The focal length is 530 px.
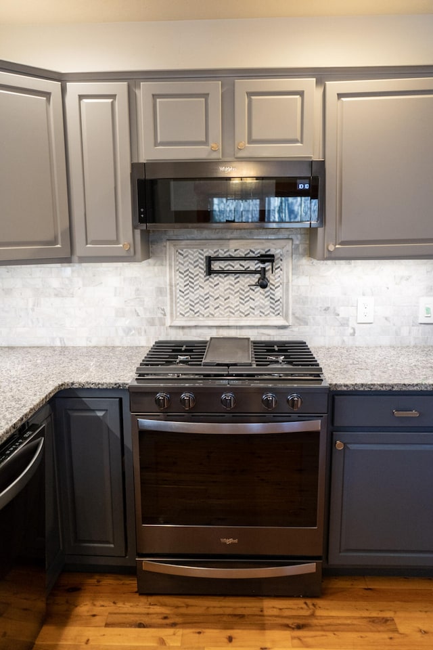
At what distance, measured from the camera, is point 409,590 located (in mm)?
2297

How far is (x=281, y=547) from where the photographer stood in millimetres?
2213

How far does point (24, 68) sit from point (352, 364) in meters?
1.91

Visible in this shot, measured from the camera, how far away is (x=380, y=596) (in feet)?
7.43

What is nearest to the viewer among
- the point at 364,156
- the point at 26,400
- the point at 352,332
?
the point at 26,400

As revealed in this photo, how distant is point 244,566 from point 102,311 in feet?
4.63

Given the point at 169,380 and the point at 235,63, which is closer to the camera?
the point at 169,380

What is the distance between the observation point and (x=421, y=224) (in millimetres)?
2340

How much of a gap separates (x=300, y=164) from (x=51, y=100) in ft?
3.64

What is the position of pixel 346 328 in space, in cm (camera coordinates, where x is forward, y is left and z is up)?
(273, -67, -2)

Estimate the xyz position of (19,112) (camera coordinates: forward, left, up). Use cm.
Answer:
(221, 83, 89)

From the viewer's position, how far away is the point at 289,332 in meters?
2.75

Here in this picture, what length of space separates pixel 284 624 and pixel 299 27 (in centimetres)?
264

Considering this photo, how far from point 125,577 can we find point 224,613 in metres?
0.50

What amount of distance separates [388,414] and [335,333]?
672 millimetres

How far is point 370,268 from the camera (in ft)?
8.77

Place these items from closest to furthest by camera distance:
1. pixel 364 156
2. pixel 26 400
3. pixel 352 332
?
pixel 26 400
pixel 364 156
pixel 352 332

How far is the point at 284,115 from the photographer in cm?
226

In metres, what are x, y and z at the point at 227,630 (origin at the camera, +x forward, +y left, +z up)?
(2.08, -0.04, -1.21)

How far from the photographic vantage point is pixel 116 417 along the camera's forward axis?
2201 mm

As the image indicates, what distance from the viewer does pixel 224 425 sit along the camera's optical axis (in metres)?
2.11

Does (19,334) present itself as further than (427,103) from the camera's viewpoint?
Yes
